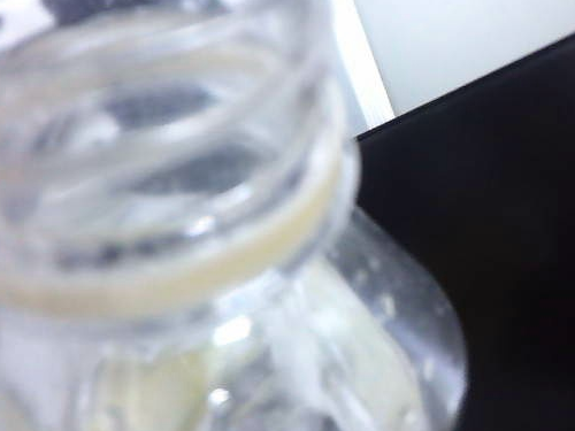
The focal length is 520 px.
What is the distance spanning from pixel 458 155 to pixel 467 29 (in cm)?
13.9

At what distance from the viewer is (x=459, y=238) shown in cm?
21.8

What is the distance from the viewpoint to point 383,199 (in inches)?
9.45

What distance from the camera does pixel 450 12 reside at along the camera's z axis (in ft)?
1.05

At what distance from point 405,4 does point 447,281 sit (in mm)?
203

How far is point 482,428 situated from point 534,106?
0.13 metres

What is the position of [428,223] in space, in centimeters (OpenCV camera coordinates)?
(6.2, 0.4, 22.7)

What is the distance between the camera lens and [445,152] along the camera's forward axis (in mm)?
222

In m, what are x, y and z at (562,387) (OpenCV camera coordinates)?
(0.104, 0.065, 0.194)

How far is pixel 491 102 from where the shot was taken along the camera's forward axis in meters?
0.21

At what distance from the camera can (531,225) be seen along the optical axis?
201 mm

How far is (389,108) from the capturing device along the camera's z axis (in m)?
0.34

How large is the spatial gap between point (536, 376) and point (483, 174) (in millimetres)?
82

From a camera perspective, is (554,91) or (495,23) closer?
(554,91)

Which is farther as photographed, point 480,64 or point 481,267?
point 480,64

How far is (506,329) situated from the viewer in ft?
0.68
